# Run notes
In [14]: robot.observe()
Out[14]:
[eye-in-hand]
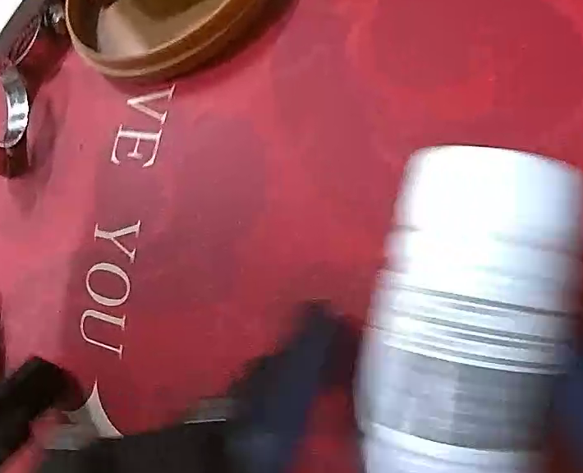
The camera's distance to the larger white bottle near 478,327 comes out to 92 mm.
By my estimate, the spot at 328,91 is 140 mm from the camera.
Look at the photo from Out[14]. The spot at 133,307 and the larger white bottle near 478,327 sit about 100 mm from each other.
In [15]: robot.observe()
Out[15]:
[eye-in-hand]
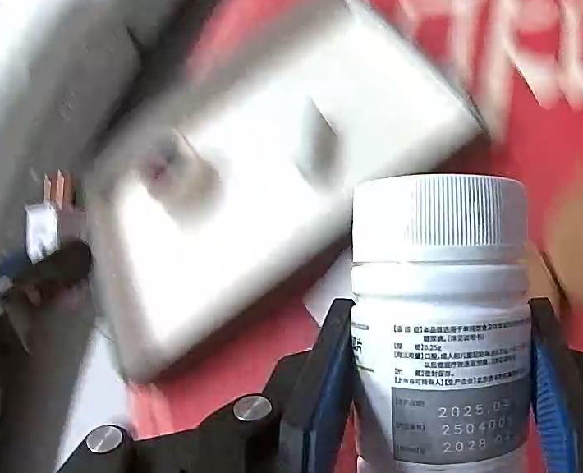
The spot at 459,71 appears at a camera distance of 325 mm.
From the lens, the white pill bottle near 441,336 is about 90 mm away.
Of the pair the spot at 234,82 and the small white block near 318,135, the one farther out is the spot at 234,82.
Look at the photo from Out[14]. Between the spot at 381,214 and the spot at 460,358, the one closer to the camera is the spot at 460,358.
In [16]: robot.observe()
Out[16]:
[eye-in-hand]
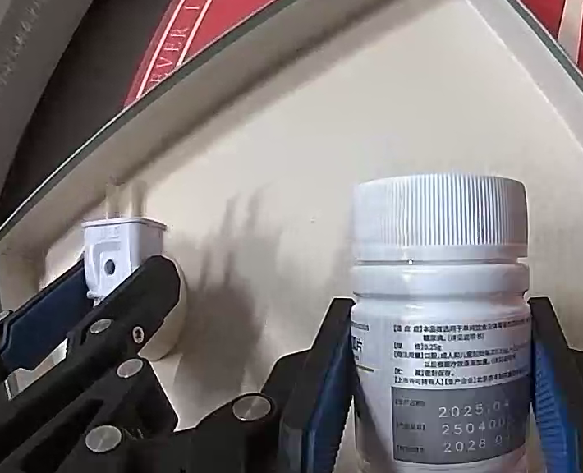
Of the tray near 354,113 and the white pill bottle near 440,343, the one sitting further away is the tray.
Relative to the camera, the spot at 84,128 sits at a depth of 941 mm.
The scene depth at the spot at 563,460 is 65 mm.
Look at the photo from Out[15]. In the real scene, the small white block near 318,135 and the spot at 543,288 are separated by 181 mm, point to point.
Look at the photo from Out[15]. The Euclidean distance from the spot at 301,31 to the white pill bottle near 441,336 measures 378 mm.
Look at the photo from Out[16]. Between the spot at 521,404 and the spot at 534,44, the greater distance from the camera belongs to the spot at 534,44.
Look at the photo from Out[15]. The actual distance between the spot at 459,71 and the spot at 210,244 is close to 216 mm.
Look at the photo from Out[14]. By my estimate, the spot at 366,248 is 130 mm from the camera.
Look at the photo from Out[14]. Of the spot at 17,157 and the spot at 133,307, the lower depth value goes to the spot at 133,307.
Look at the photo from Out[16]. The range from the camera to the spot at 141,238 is 173 mm.
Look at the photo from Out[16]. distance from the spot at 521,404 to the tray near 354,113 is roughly 140 mm
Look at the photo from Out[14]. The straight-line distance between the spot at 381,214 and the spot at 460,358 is 49 mm.
